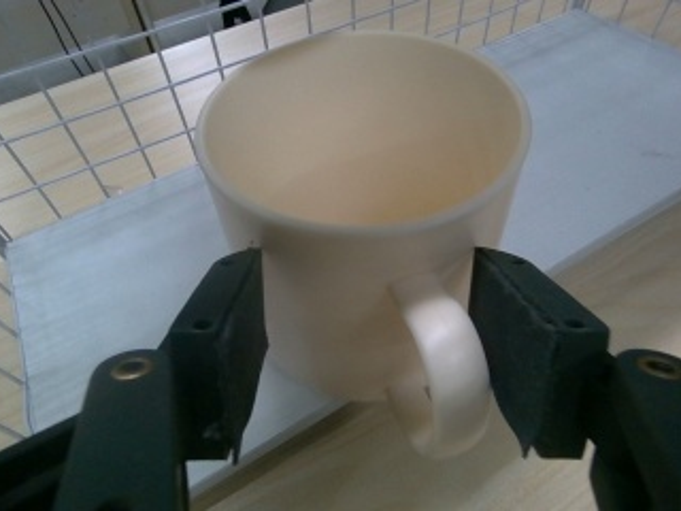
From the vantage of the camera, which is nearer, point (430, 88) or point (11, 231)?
point (430, 88)

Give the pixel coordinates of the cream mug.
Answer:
(367, 201)

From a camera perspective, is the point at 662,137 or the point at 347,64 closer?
the point at 347,64

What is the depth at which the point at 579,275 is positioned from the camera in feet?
0.69

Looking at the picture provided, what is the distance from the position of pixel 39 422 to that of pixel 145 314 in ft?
0.17

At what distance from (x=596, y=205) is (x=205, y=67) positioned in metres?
0.27

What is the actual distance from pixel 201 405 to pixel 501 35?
1.128 feet

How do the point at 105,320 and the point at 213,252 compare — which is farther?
the point at 213,252

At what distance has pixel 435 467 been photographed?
0.16 metres

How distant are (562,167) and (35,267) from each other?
25.9 centimetres

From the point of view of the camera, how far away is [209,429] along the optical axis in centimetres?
7.3

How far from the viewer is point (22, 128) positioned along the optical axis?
30.2cm

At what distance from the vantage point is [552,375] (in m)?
0.07

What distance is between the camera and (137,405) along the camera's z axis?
0.06 meters

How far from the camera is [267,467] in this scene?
0.17 meters

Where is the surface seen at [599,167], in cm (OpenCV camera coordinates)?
(12.9, -4.4, 23.4)

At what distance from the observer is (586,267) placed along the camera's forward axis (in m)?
0.21

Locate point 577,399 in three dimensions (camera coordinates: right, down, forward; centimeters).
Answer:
(3.7, 2.2, 7.3)
